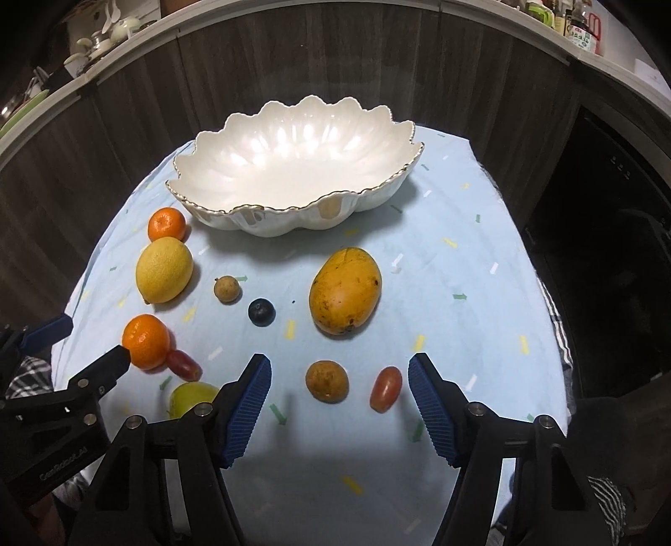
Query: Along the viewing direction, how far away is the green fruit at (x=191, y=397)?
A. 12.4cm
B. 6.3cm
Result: A.
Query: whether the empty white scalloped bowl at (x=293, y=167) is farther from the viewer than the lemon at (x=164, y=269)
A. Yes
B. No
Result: A.
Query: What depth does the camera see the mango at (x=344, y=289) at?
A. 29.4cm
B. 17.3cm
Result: B.
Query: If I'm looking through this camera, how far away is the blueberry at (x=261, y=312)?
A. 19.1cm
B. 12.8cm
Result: A.
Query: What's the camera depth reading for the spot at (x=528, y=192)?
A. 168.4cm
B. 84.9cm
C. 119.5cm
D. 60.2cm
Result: D.
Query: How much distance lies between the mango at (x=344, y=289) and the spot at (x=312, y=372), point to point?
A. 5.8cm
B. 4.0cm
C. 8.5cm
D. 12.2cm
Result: A.
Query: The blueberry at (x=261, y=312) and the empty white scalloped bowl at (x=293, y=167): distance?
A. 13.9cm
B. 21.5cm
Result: B.
